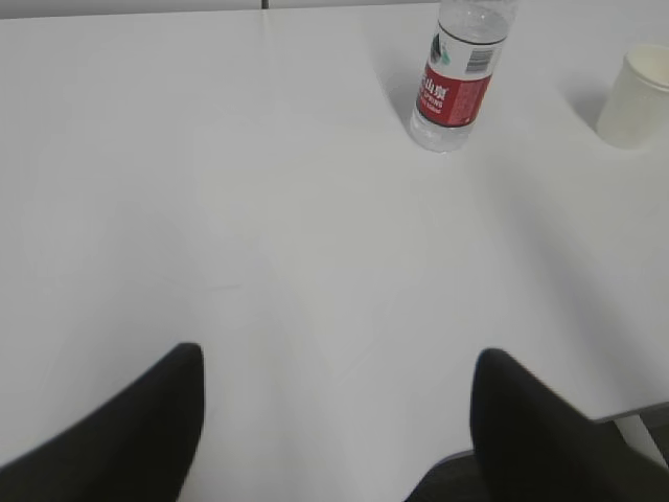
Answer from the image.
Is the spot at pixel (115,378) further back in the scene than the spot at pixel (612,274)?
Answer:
no
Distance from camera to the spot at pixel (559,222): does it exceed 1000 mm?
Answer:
no
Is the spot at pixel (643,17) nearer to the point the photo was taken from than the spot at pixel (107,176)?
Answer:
no
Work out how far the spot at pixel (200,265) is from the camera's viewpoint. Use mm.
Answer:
394
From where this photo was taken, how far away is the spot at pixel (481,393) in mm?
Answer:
114
